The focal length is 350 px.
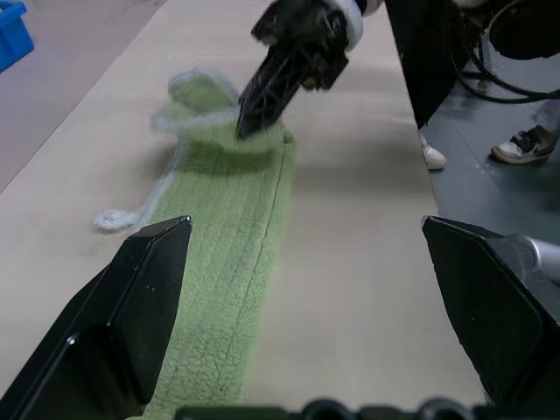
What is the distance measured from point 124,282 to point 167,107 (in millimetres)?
268

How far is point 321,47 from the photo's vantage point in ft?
0.79

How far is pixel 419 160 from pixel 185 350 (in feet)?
0.81

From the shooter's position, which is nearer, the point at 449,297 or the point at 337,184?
the point at 449,297

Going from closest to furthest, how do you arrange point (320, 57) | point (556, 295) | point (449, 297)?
1. point (556, 295)
2. point (449, 297)
3. point (320, 57)

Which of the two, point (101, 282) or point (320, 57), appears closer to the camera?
point (101, 282)

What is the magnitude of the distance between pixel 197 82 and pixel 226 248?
13.5 cm

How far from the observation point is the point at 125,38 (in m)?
0.52

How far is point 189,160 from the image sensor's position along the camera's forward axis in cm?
30.5

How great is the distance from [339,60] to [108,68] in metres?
0.35

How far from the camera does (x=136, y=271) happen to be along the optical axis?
6.7 cm

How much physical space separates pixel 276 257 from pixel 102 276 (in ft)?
0.59

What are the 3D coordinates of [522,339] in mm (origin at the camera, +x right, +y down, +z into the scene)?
(45, 23, 62)

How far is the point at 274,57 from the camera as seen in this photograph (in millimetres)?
248

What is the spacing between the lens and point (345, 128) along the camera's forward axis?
0.34m

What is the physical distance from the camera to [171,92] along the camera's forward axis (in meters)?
0.28

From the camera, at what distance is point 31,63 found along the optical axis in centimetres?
47.6

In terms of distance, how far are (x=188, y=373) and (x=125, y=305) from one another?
0.488 feet

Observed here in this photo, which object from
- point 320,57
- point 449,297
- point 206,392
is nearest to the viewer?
point 449,297

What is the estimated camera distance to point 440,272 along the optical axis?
0.306ft

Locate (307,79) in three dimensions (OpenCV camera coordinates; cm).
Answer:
(2.1, -9.9, 25.8)

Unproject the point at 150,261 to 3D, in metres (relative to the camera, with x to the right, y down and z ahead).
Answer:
(-0.027, 0.010, 0.072)

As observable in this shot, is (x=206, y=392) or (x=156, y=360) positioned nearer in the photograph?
(x=156, y=360)
